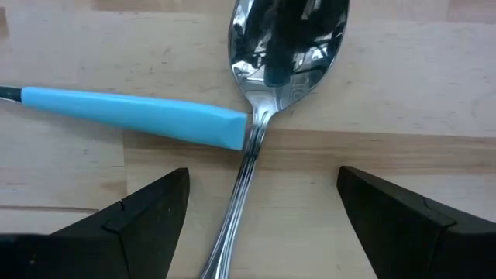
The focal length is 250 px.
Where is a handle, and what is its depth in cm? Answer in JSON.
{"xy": [205, 124], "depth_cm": 9.8}
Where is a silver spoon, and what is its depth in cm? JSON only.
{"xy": [284, 31], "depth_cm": 8.9}
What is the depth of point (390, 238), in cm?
7.6
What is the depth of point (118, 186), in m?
0.12
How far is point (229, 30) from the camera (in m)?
0.09
